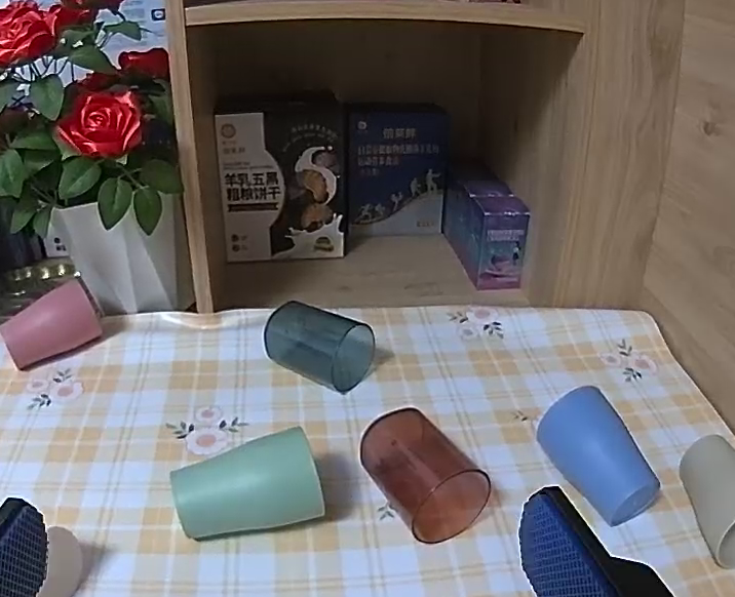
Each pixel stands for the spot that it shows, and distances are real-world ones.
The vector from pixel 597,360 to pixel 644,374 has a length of 0.06 m.
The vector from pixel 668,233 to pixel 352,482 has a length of 0.48 m.
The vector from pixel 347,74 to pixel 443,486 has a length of 0.70 m.
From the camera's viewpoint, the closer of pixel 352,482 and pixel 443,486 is pixel 443,486.
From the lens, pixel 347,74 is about 0.93 m away.
